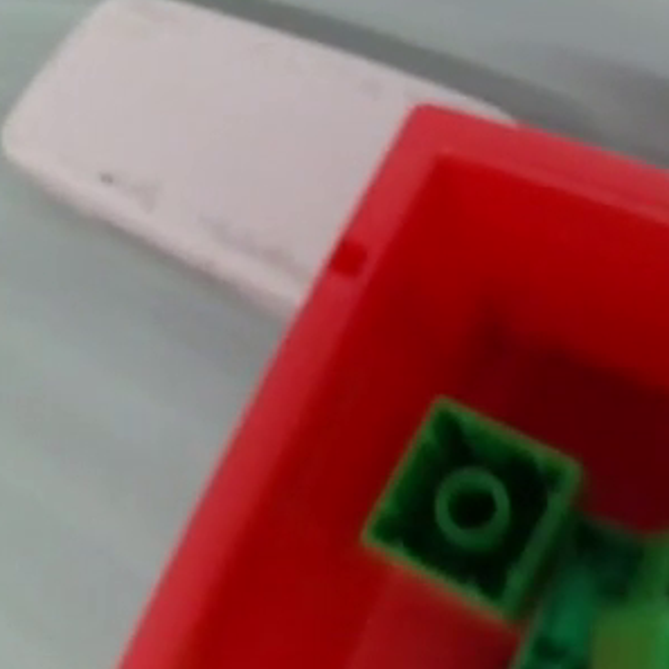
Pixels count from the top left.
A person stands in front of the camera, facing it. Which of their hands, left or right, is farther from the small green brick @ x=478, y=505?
Right.
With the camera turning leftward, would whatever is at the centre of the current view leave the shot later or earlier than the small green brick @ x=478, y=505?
Later.
